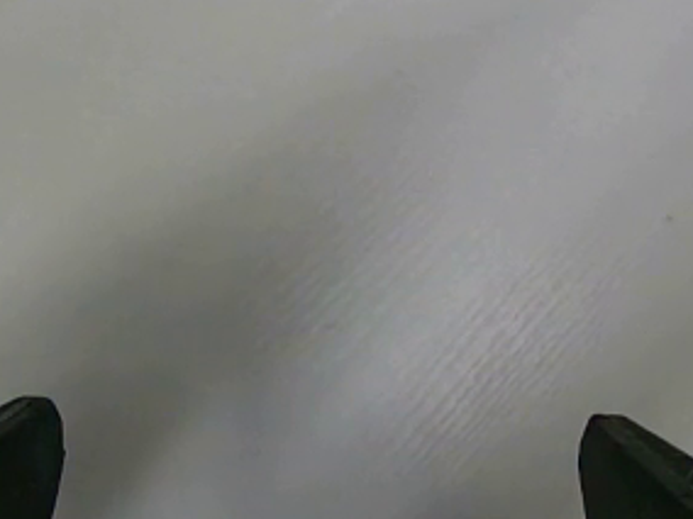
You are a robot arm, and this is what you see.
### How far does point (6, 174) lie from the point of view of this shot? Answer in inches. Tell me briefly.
The z-distance from the camera to point (6, 174) is 8.5 in.

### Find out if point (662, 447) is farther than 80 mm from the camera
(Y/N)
Y

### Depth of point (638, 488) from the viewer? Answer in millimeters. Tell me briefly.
The range from the camera to point (638, 488) is 116 mm.

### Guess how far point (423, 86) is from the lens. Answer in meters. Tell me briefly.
From where the picture was taken, point (423, 86) is about 0.254 m away.

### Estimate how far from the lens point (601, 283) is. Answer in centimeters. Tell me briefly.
In this image, the depth of point (601, 283) is roughly 26.5 cm.

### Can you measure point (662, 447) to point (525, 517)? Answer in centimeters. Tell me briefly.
The estimated distance from point (525, 517) to point (662, 447) is 13.5 cm.

